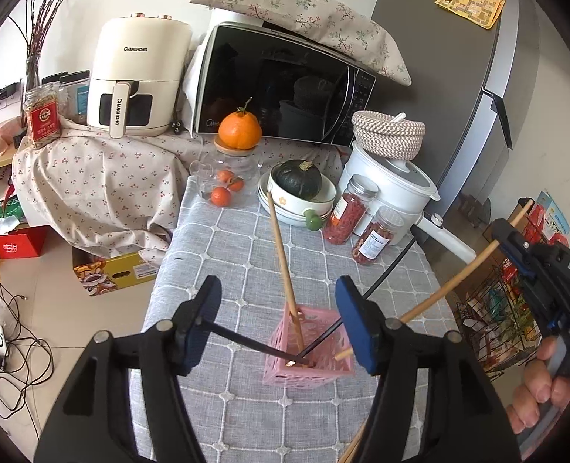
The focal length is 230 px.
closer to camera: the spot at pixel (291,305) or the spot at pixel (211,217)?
The spot at pixel (291,305).
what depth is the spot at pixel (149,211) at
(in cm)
49.5 cm.
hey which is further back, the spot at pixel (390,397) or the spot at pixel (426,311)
The spot at pixel (426,311).
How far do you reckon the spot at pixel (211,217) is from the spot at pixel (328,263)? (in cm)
24.1 cm.
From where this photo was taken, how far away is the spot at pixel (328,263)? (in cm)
42.9 cm.
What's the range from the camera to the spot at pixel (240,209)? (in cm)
46.8 cm.
